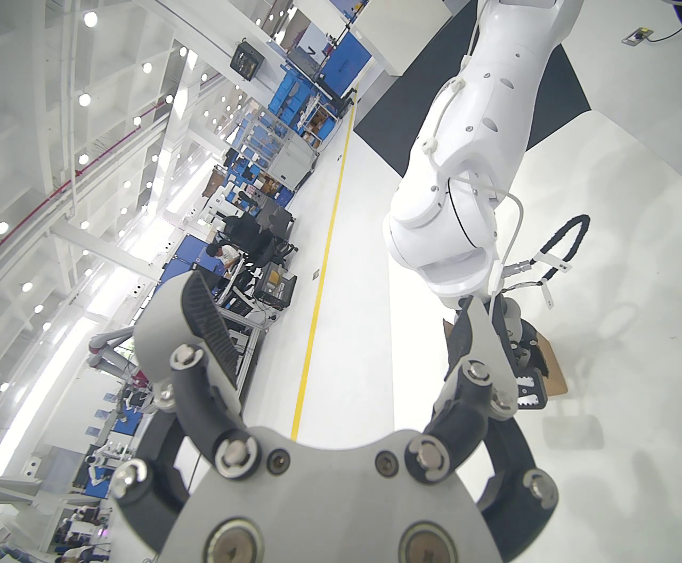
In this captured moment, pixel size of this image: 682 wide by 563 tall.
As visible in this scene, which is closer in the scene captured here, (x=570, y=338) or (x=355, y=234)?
(x=570, y=338)

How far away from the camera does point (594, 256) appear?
1.266ft

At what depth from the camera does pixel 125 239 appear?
6.576 m

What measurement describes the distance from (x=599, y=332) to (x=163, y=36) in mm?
9024

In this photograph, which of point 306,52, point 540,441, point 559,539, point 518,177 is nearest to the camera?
point 559,539

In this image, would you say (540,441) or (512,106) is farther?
(540,441)

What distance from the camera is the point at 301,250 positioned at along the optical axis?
3.931 m

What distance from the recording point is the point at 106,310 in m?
6.119

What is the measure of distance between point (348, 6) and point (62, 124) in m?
6.760

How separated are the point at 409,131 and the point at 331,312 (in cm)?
157.3

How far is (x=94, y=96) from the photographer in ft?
17.446

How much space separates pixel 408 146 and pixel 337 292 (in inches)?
58.26

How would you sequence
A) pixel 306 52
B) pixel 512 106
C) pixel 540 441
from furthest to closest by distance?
pixel 306 52 > pixel 540 441 > pixel 512 106

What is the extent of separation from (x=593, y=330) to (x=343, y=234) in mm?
2707

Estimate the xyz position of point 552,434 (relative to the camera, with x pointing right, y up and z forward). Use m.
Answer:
(0.306, -0.209, 0.332)

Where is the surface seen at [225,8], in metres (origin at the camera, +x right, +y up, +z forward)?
(-2.400, 6.134, 5.149)

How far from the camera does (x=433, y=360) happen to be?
1.785 feet

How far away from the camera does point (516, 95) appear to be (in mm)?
228

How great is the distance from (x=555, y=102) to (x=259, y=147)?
602.5 cm

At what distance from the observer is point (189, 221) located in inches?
272.08

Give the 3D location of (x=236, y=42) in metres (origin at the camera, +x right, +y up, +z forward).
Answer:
(-2.222, 5.597, 5.518)

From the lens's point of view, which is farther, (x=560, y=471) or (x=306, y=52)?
(x=306, y=52)

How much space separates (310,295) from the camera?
2.882 metres
